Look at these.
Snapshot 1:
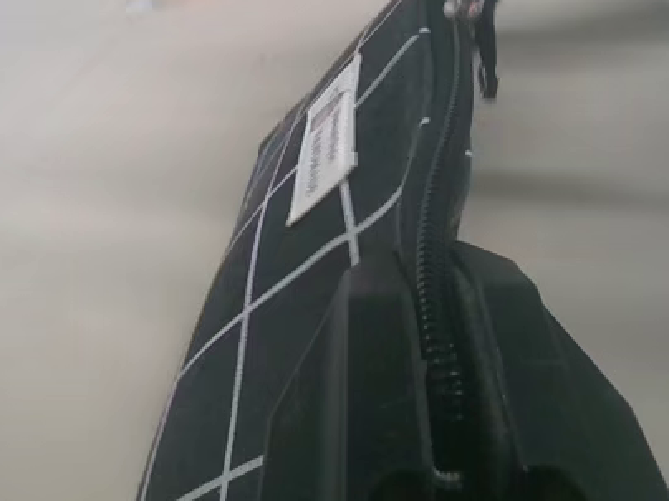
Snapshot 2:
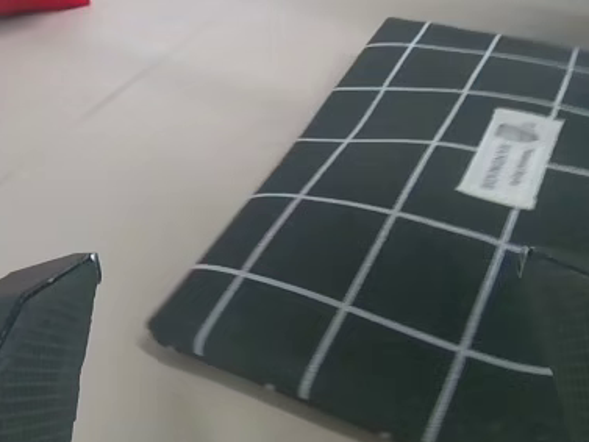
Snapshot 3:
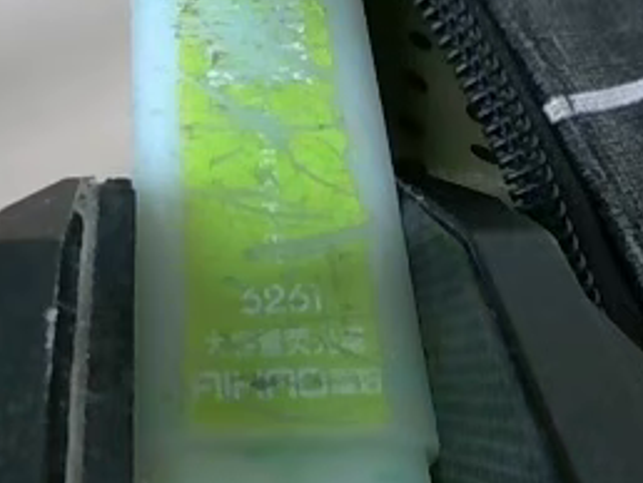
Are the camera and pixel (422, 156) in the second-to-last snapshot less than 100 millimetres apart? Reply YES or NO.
NO
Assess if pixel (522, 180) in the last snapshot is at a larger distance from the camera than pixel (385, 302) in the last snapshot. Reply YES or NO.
YES
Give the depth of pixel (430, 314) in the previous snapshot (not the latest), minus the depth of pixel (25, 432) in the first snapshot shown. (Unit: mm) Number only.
-27
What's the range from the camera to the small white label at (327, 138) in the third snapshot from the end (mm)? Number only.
181
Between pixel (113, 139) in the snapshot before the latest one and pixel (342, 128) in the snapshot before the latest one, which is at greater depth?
pixel (113, 139) in the snapshot before the latest one
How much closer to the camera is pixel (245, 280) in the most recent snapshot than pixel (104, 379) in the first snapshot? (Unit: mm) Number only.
128
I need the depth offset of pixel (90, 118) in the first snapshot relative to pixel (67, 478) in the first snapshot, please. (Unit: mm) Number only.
192
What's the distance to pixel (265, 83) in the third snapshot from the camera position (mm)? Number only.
95
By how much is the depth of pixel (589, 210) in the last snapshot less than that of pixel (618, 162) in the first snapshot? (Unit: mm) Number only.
137
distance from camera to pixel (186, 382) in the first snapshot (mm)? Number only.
170
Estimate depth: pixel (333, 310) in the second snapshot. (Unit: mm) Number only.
179
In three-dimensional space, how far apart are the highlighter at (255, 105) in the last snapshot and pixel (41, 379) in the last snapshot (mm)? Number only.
37
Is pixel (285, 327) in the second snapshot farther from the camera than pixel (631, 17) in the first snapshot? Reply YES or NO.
NO
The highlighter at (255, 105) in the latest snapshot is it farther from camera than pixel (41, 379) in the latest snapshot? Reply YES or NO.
YES
